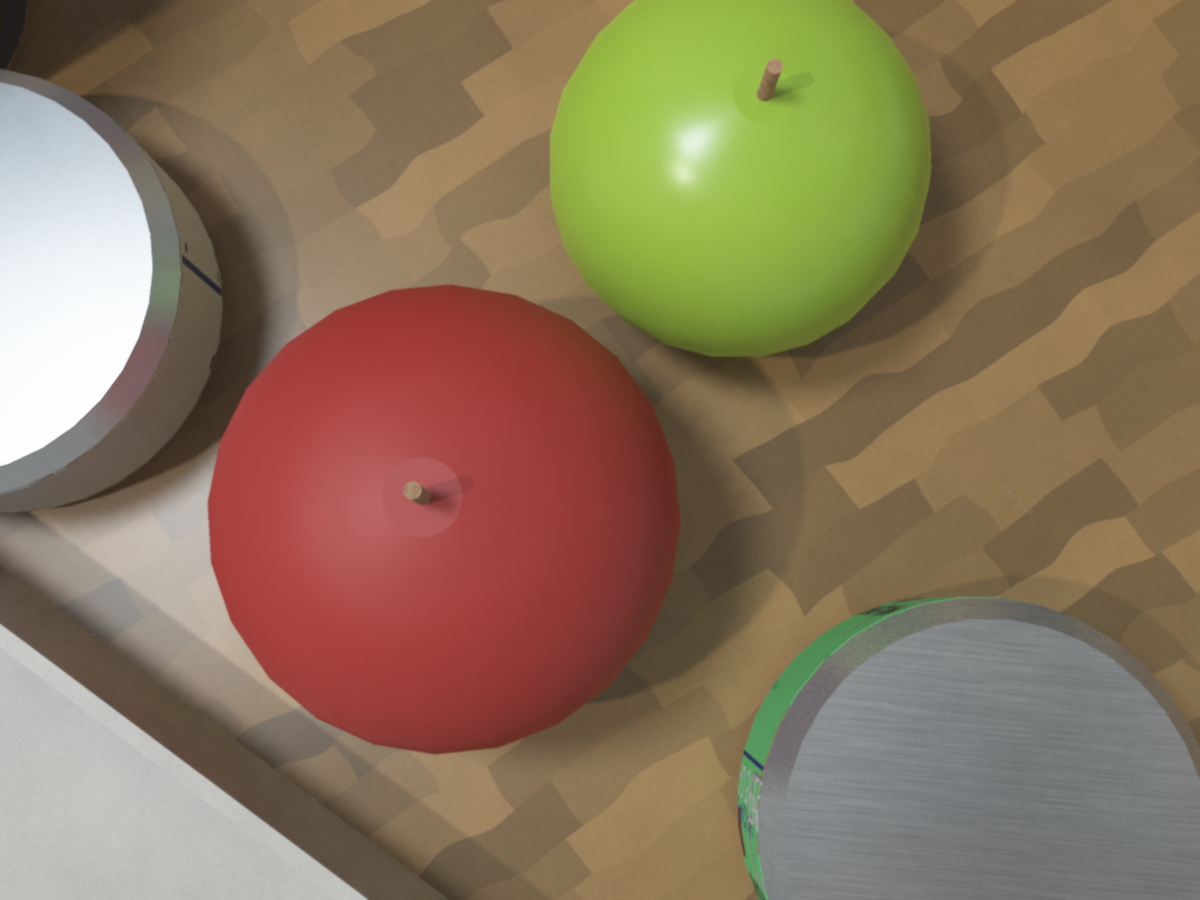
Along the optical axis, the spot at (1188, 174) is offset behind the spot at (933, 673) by 5.0 cm.
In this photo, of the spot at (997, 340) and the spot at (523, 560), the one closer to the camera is the spot at (523, 560).
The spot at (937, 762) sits 20.9 cm from the camera.
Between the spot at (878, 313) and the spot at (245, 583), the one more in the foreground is the spot at (245, 583).
